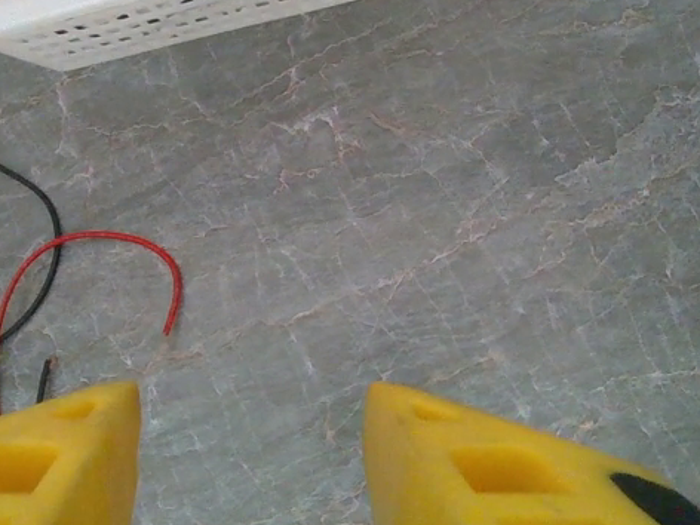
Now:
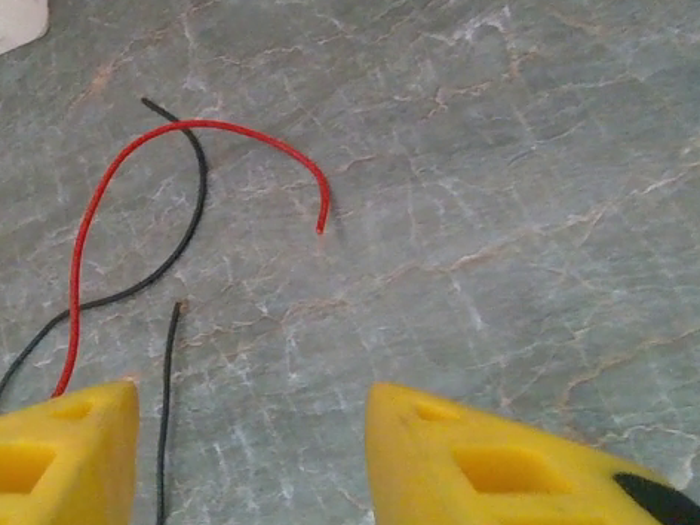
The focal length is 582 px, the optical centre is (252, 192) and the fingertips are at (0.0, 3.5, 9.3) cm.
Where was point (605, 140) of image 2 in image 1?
[405, 219]
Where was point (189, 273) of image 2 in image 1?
[57, 329]
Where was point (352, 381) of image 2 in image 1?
[205, 424]
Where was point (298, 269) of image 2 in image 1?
[160, 324]
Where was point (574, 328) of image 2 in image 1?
[382, 371]
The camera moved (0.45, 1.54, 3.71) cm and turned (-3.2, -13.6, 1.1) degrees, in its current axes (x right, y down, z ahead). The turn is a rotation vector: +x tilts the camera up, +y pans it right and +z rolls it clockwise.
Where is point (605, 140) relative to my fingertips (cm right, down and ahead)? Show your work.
Same point in image 1: (405, 219)
Lens distortion: small
Corrected for the turn = (405, 219) rotated by (3.2, 13.6, -1.1) degrees = (566, 183)
Parallax in y = 183 - 140 = 43 px
Pixels from centre = 183 - 192 = -9 px
Depth = (focal length × move down - pixels from centre × move ahead) / parallax = (582 × 1.54 - (-9) × 3.71) / 43 = (896.28 - (-33.39)) / 43 = 929.67 / 43 = 21.6 cm
Right of the camera ≈ 13.3 cm
Down from the camera ≈ -2.0 cm
Offset = (right, down, depth) - fingertips = (13.3, -2.0, 21.6) - (0.0, 3.5, 9.3) = (13.3, -5.5, 12.3) cm
Is that point where the fingertips would close? no
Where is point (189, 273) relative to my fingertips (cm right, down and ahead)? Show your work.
Same point in image 1: (57, 329)
Lens distortion: small
Corrected for the turn = (57, 329) rotated by (3.2, 13.6, -1.1) degrees = (205, 292)
Parallax in y = 292 - 273 = 19 px
Pixels from centre = 292 - 192 = 100 px
Depth = (focal length × move down - pixels from centre × move ahead) / parallax = (582 × 1.54 - 100 × 3.71) / 19 = (896.28 - 371) / 19 = 525.28 / 19 = 27.6 cm
Right of the camera = (x - centre x) × depth / focal length = (189 - 252) × 27.6 / 582 = -3.0 cm
Down from the camera = (y - centre y) × depth / focal length = (273 - 192) × 27.6 / 582 = 3.8 cm
Offset = (right, down, depth) - fingertips = (-3.0, 3.8, 27.6) - (0.0, 3.5, 9.3) = (-3.0, 0.3, 18.3) cm
Is that point where the fingertips would close? no
